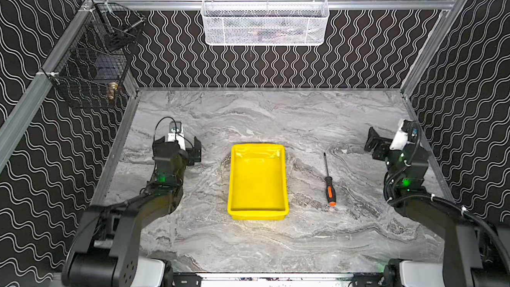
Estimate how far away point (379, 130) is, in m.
1.10
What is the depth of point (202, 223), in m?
0.88
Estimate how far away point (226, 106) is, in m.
1.17
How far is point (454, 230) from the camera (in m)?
0.47
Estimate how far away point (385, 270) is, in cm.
69.8
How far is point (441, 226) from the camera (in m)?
0.53
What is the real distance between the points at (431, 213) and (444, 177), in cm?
56.0
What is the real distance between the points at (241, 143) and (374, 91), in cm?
62.0
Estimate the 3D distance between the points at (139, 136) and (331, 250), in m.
0.78
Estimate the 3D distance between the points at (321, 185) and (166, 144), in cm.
52.3
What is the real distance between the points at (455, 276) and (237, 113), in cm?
84.1
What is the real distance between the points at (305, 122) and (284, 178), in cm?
30.7
